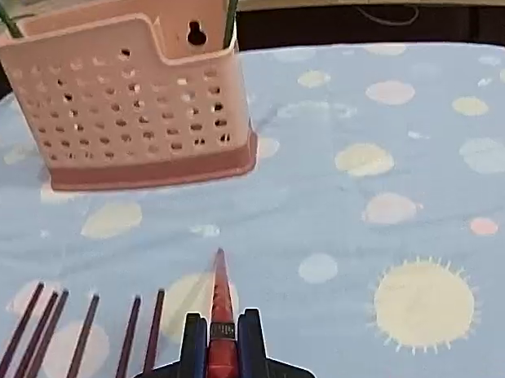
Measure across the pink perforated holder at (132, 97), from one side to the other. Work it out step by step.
Actual size ≈ 15.8 cm
Edges: (110, 0), (143, 187)
Apparent size = √((143 − 110)² + (187 − 0)²) = 190 px
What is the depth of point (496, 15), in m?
0.684
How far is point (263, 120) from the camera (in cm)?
46.0
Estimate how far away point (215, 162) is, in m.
0.403
